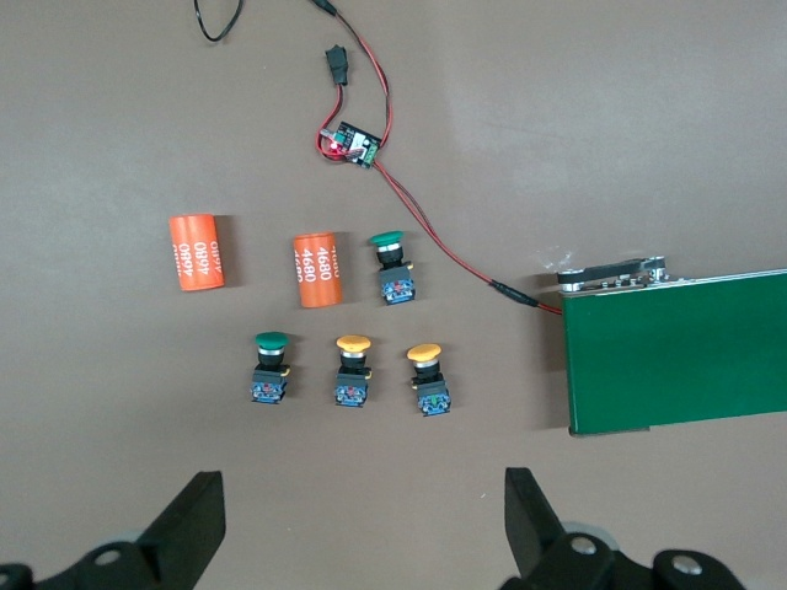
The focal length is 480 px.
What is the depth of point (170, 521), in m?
0.118
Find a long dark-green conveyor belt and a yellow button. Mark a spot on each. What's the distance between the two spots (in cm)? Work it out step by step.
Long dark-green conveyor belt: at (676, 357), depth ≈ 48.7 cm
Yellow button: at (428, 376), depth ≈ 54.4 cm
Difference in the image plane ≈ 25.4 cm
Depth difference = 54.4 - 48.7 = 5.7 cm
Total distance = sqrt(difference in the image plane^2 + depth difference^2) = sqrt(25.4^2 + 5.7^2) = 26.0 cm
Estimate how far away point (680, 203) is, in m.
0.533
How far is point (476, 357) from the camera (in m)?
0.566
